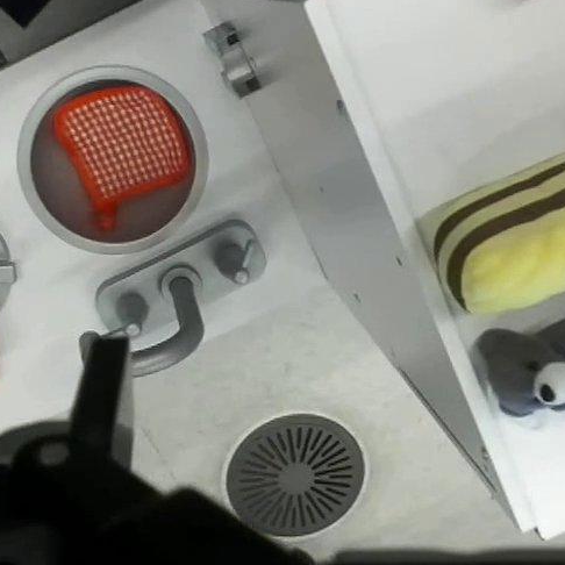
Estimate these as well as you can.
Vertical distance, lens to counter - 14.1 inches
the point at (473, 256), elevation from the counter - 1.6 inches
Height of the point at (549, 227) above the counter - 1.7 inches
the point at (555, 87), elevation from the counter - 0.0 inches
